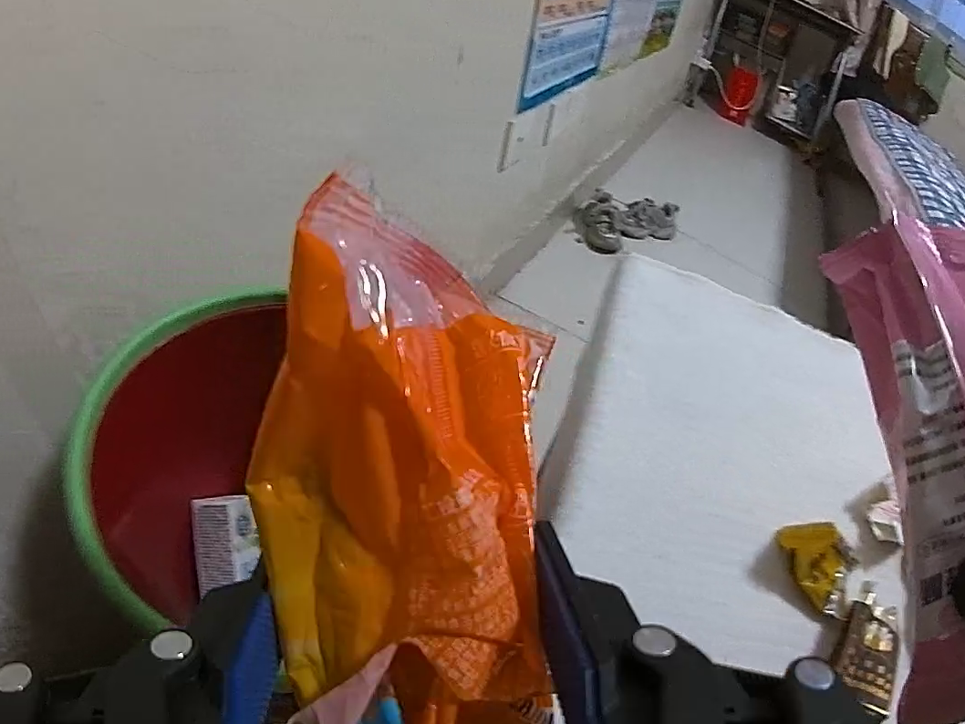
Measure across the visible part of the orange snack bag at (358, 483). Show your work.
True span ≈ 5.2 cm
Edges: (247, 484), (535, 482)
Apparent span = √((535 - 247)² + (484 - 482)²) = 288 px
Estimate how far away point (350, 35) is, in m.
0.405
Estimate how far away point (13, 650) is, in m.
0.396
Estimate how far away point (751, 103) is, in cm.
202.1
